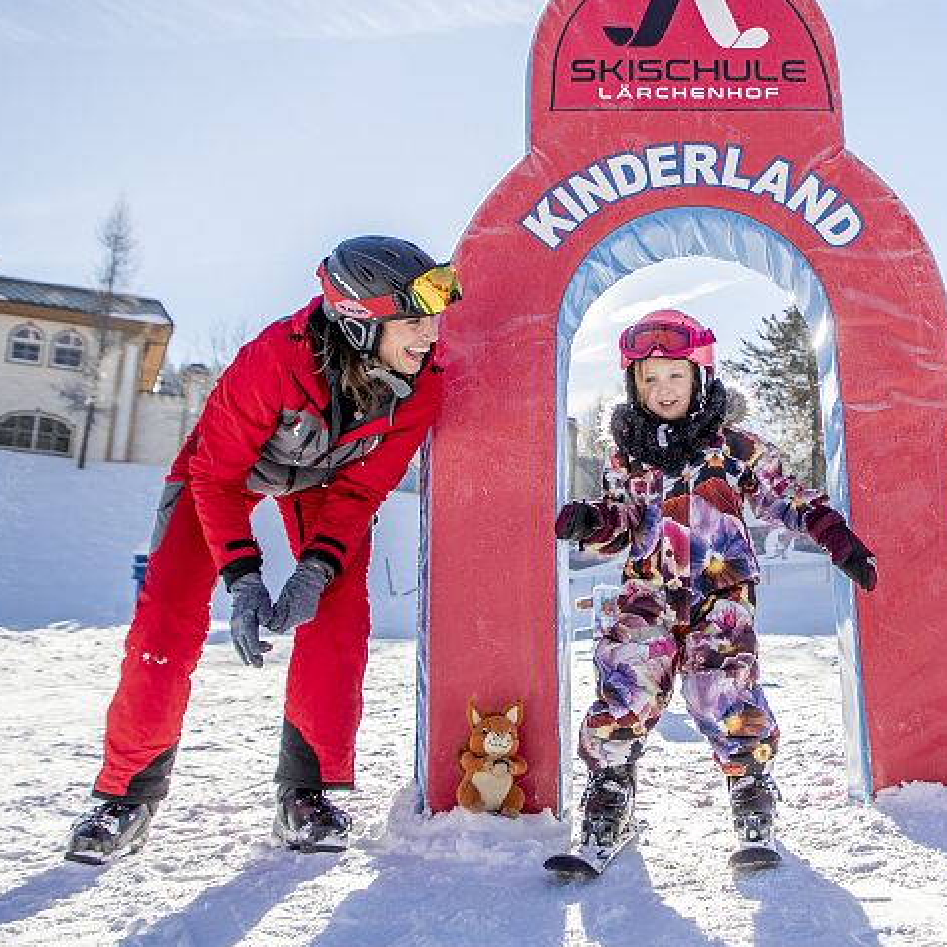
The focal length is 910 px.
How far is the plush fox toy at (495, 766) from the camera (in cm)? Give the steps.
Opposite edges: (513, 704), (507, 816)
Real span ≈ 32.5 cm
Span in the image = √((513 - 507)² + (816 - 704)²) = 112 px
Distance = focal length × real span / span in the image = 910 × 32.5 / 112 = 264.1 cm
